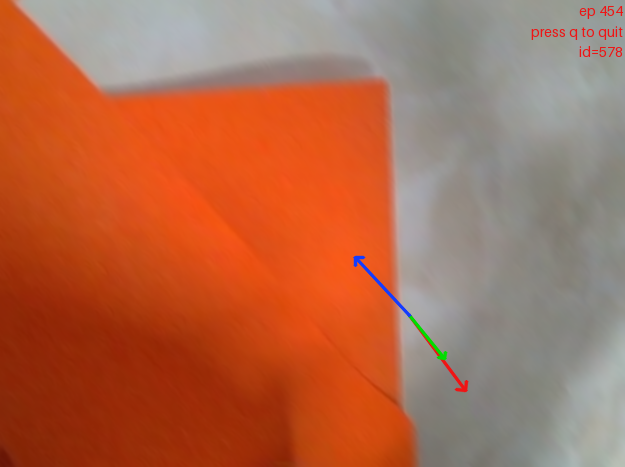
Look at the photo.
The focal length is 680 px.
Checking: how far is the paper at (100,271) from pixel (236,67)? 3.4 centimetres
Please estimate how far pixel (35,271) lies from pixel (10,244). 0.3 centimetres
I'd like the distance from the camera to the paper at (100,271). 6.5 centimetres
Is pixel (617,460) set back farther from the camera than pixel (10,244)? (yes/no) yes
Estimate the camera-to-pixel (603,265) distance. 19.2 centimetres
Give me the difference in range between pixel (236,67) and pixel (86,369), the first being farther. 2.1 centimetres
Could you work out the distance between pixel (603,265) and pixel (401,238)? 10.1 centimetres
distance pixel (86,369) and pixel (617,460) 20.0 centimetres
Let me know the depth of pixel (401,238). 11.6 centimetres
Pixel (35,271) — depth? 6.1 centimetres
